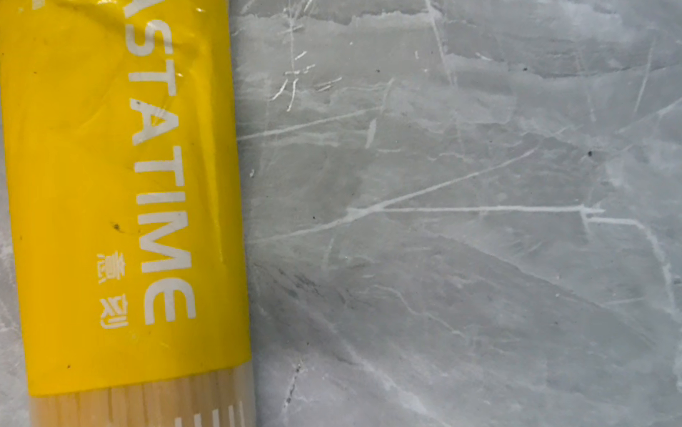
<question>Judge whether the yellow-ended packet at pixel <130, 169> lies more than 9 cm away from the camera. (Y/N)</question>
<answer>Y</answer>
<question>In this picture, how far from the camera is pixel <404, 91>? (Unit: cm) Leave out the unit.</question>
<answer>19.7</answer>
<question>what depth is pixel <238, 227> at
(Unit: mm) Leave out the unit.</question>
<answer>168</answer>
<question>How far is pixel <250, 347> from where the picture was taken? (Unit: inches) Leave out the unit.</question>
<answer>6.5</answer>
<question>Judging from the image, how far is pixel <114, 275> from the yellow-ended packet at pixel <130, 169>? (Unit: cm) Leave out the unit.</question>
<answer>3.2</answer>
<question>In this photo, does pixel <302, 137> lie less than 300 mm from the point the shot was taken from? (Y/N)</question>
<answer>Y</answer>
